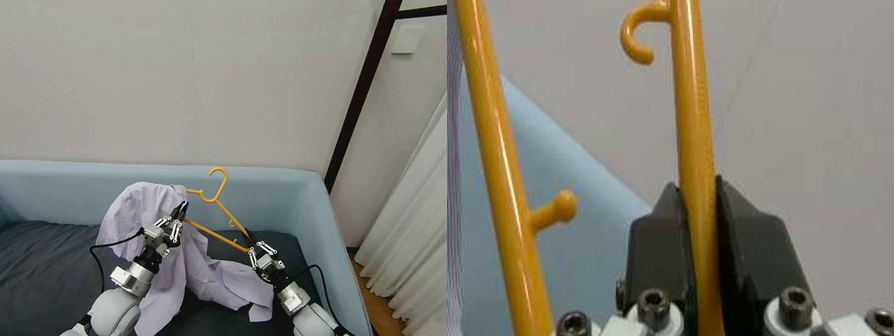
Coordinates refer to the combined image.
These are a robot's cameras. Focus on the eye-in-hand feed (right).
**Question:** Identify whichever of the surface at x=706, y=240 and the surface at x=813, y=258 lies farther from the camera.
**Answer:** It would be the surface at x=813, y=258.

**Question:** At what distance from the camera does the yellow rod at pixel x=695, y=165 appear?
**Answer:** The camera is 12.8 centimetres from the yellow rod at pixel x=695, y=165.

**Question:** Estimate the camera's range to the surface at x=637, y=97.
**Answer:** I'd say 74.1 centimetres.

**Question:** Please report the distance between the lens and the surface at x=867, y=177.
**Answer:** I'd estimate 61.2 centimetres.

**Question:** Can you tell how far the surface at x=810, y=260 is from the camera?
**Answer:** It's about 62.0 centimetres away.

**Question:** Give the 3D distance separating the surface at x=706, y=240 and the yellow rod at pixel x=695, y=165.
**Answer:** It comes to 1.8 centimetres.

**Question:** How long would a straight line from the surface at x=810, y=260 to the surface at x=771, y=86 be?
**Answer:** approx 21.9 centimetres

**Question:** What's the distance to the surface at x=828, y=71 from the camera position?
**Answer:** That's 65.5 centimetres.

